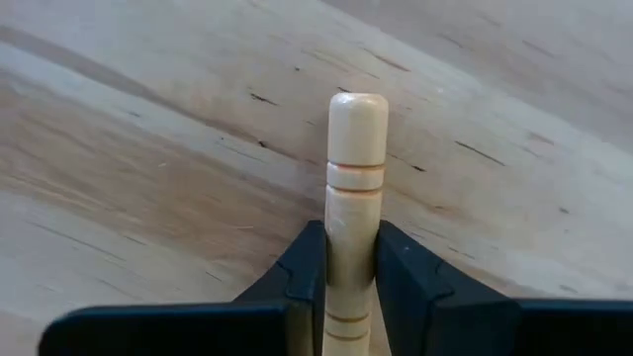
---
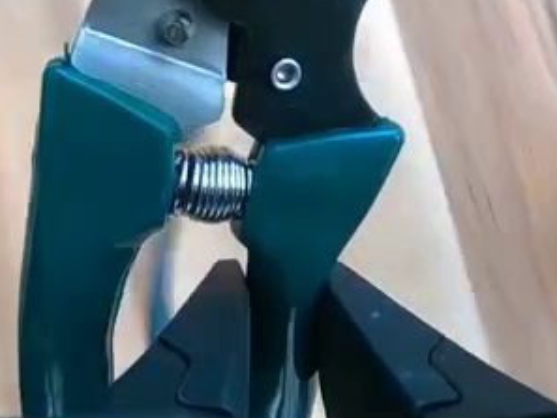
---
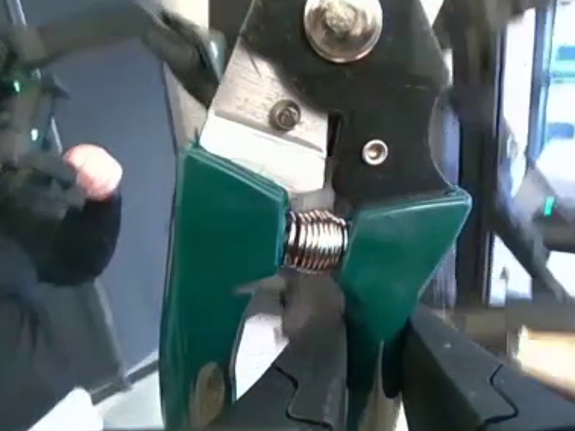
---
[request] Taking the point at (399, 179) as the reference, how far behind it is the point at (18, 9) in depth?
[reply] Approx. 1.588 m
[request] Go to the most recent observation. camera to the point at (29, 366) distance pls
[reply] Approx. 0.675 m
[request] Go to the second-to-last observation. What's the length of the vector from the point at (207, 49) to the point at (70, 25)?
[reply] Approx. 0.119 m
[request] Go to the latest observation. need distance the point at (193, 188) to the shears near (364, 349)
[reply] Approx. 0.044 m
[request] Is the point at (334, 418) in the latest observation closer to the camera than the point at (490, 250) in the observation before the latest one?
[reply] Yes
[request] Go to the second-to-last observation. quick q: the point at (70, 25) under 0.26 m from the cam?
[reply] Yes
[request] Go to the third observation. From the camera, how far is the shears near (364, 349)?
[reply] Approx. 0.093 m
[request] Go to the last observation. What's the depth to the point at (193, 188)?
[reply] Approx. 0.091 m
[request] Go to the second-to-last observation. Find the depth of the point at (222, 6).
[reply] Approx. 0.083 m
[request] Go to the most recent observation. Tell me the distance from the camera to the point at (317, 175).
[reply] Approx. 0.092 m
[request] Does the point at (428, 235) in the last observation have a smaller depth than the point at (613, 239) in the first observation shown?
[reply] Yes
